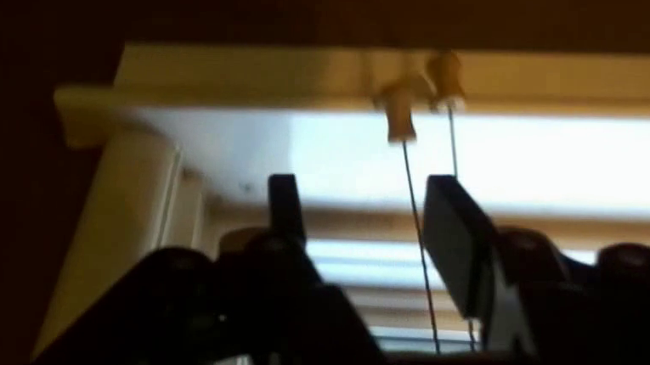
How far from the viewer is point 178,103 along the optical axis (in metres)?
0.34

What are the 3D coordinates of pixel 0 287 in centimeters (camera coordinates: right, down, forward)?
(-17.5, 5.7, 32.4)

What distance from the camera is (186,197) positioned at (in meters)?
0.37

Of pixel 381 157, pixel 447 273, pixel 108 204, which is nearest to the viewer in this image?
pixel 447 273

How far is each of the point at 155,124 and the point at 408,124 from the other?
145mm

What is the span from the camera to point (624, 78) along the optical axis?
0.39m

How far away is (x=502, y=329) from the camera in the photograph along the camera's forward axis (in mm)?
122

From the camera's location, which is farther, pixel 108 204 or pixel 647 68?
pixel 647 68

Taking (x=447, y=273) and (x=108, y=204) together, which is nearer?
(x=447, y=273)

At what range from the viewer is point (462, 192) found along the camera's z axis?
0.16 m

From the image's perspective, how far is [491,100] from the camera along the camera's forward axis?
1.192ft

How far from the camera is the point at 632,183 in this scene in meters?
0.40

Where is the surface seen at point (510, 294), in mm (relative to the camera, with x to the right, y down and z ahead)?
(31, 19, 113)

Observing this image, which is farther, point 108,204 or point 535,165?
point 535,165

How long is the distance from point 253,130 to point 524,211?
0.608ft

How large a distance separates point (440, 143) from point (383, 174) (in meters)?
0.04

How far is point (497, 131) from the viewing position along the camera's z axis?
36.8 centimetres

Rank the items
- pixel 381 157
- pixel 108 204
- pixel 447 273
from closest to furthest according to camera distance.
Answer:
1. pixel 447 273
2. pixel 108 204
3. pixel 381 157

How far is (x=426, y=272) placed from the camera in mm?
431

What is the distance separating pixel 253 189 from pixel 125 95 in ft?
0.34

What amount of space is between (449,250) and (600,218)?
1.003 feet

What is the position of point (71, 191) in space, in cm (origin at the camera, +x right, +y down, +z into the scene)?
(-14.7, 0.6, 34.9)

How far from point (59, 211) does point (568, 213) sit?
316 millimetres
